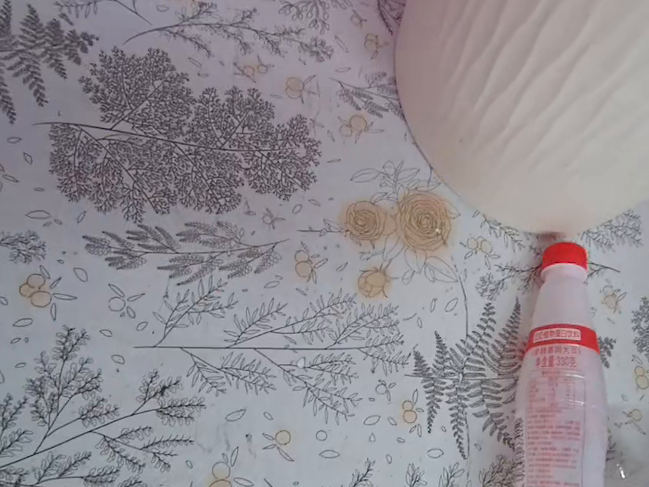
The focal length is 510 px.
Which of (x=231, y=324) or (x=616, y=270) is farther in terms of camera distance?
(x=616, y=270)

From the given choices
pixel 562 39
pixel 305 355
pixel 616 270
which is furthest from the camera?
pixel 616 270

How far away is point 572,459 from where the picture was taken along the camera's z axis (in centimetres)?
25.4

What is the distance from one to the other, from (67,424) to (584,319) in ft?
0.988

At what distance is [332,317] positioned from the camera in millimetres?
324

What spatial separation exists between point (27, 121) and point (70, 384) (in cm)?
14.5

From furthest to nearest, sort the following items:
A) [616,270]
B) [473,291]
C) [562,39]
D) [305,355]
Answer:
[616,270] > [473,291] > [305,355] > [562,39]

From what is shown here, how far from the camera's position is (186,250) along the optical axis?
32.7 centimetres

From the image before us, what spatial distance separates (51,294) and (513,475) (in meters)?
0.290

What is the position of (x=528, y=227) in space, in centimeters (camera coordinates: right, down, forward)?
(14.6, -1.0, 35.5)

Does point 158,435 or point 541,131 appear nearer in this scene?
point 541,131

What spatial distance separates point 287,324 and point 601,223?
233 mm

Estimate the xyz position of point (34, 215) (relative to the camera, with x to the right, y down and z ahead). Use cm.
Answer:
(-15.7, -1.1, 32.2)

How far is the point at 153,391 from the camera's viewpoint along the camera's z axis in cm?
29.7

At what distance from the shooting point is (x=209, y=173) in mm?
345

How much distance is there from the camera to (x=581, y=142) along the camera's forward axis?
0.839ft

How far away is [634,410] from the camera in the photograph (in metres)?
0.330

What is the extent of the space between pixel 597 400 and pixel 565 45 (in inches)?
7.09

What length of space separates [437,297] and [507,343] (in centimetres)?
5.8

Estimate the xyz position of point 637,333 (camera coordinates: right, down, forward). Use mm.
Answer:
(235, 62, 351)

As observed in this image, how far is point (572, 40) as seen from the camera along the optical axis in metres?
0.220

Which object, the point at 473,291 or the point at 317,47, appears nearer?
the point at 473,291

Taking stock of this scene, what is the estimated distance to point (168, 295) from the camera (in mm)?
316
